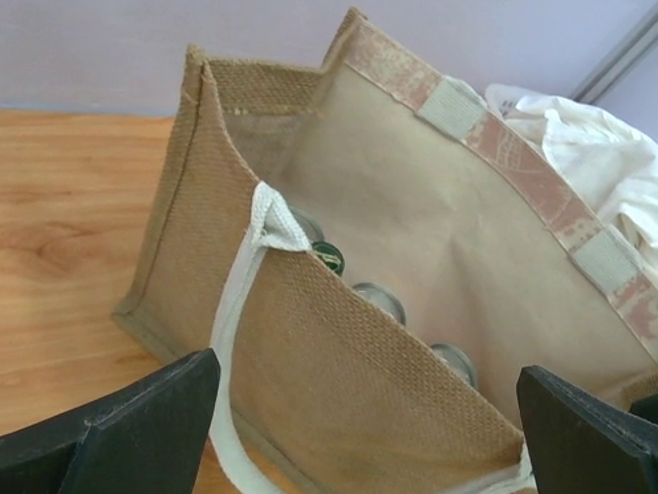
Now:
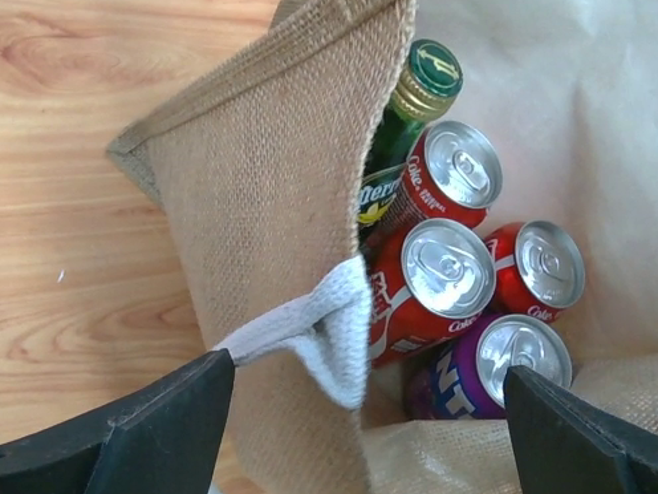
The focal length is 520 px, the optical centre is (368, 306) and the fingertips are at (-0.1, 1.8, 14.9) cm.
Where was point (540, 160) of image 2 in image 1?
[437, 292]
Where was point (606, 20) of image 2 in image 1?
[461, 201]
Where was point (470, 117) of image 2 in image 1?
[382, 273]
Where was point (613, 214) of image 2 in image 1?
[498, 320]
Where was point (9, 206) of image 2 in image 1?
[37, 364]
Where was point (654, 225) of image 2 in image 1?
[528, 321]
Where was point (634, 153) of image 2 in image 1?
[502, 277]
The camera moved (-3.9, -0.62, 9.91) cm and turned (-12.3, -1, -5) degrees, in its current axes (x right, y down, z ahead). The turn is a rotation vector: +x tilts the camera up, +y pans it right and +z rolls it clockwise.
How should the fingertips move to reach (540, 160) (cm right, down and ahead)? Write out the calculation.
Same point in image 1: (437, 292)
Lens distortion: small
Without the rotation = (437, 292) rotated by (12.3, 1, 5) degrees = (454, 185)
Disparity in x = 454 - 540 = -86 px
Pixels from centre = 454 - 368 = 86 px
Depth = (focal length * move right - pixels from centre * move ahead) / disparity = (520 * (-3.9) - 86 * 9.91) / (-86) = (-2028 - 852.26) / (-86) = -2880.26 / (-86) = 33.5 cm
Right of the camera = (x - centre x) * depth / focal length = (540 - 368) * 33.5 / 520 = 11.1 cm
Down from the camera = (y - centre y) * depth / focal length = (160 - 306) * 33.5 / 520 = -9.4 cm
From the fingertips = (right, down, depth) - fingertips = (11.1, -9.4, 33.5) - (-0.1, 1.8, 14.9) = (11.2, -11.2, 18.6) cm
Between the fingers? no
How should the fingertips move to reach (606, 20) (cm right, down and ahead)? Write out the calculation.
Same point in image 1: (461, 201)
Lens distortion: small
Without the rotation = (461, 201) rotated by (12.3, 1, 5) degrees = (492, 87)
Disparity in x = 492 - 606 = -114 px
Pixels from centre = 492 - 368 = 124 px
Depth = (focal length * move right - pixels from centre * move ahead) / disparity = (520 * (-3.9) - 124 * 9.91) / (-114) = (-2028 - 1228.84) / (-114) = -3256.84 / (-114) = 28.6 cm
Right of the camera ~ 13.3 cm
Down from the camera ~ -16.0 cm
From the fingertips = (right, down, depth) - fingertips = (13.3, -16.0, 28.6) - (-0.1, 1.8, 14.9) = (13.4, -17.8, 13.7) cm
Between the fingers? no
